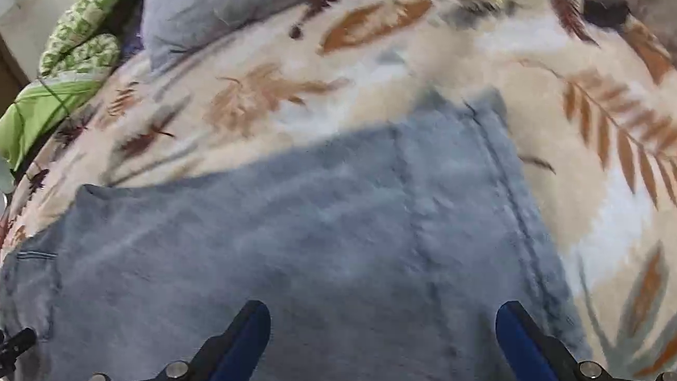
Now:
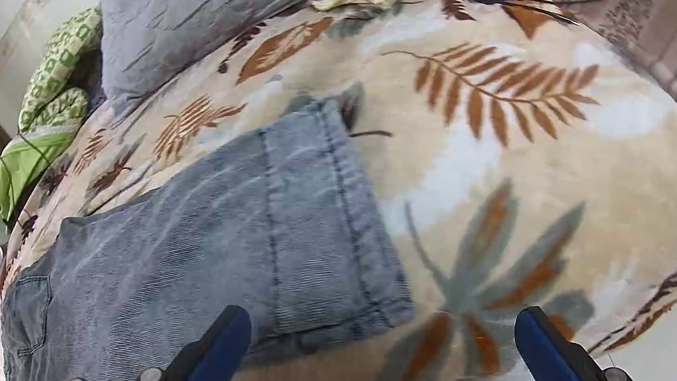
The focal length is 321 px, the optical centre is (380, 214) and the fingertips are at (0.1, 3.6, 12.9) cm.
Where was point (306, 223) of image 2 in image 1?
[479, 273]
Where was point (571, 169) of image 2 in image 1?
out of view
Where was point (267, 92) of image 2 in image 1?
[389, 76]
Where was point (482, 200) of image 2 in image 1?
[641, 264]
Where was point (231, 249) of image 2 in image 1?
[359, 287]
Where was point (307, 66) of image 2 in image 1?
[429, 53]
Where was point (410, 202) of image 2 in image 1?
[582, 258]
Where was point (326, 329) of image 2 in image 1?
out of view
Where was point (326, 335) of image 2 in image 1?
out of view
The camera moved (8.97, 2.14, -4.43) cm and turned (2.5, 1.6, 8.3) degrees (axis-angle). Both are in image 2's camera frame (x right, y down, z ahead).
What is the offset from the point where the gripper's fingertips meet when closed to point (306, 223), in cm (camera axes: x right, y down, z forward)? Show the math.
Match in image 1: (479, 273)
Lens distortion: small
With the camera's turn undone = (479, 273) rotated by (-2.5, -1.6, -8.3) degrees = (478, 273)
Parallax in x = 478 − 306 = 172 px
Pixels from centre = 478 − 380 = 98 px
Depth = (focal length × move right − pixels from centre × move ahead) / parallax = (321 × 8.97 − 98 × (-4.43)) / 172 = (2879.37 − (-434.14)) / 172 = 3313.51 / 172 = 19.3 cm
Right of the camera = (x − centre x) × depth / focal length = (306 − 380) × 19.3 / 321 = -4.4 cm
Down from the camera = (y − centre y) × depth / focal length = (223 − 214) × 19.3 / 321 = 0.5 cm
Offset = (right, down, depth) − fingertips = (-4.4, 0.5, 19.3) − (0.1, 3.6, 12.9) = (-4.5, -3.1, 6.4) cm
Between the fingers? no
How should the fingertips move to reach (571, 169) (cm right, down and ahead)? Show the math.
Match in image 1: out of view, so can't triangulate
Depth ≈ 17.9 cm
Right of the camera ≈ 12.3 cm
Down from the camera ≈ -2.9 cm
Offset = (right, down, depth) − fingertips = (12.3, -2.9, 17.9) − (0.1, 3.6, 12.9) = (12.2, -6.5, 5.0) cm
Between the fingers? no
